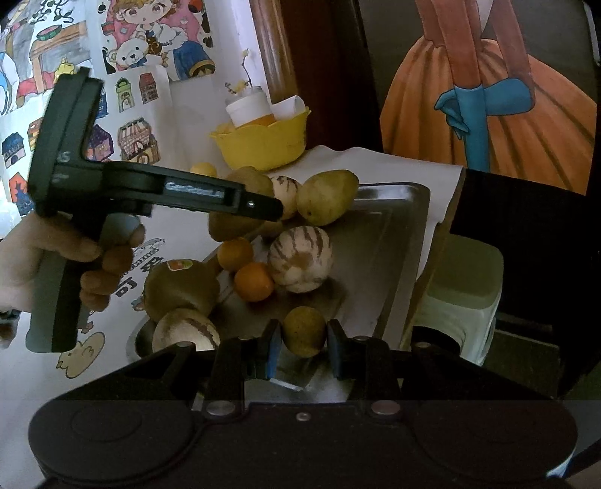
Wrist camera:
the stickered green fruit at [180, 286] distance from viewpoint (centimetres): 19.6
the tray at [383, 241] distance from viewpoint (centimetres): 25.5
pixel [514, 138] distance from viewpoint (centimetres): 48.3
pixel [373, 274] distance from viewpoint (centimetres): 22.3
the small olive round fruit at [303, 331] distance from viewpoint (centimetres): 13.9
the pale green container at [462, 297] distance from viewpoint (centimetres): 52.4
